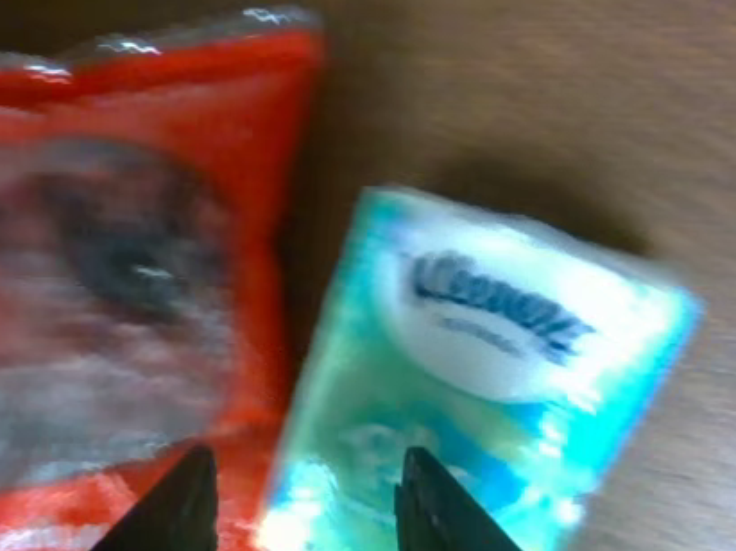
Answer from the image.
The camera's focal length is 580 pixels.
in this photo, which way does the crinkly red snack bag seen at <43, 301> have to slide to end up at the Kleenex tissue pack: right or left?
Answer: right
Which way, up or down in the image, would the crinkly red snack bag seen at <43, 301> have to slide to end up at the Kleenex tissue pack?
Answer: down
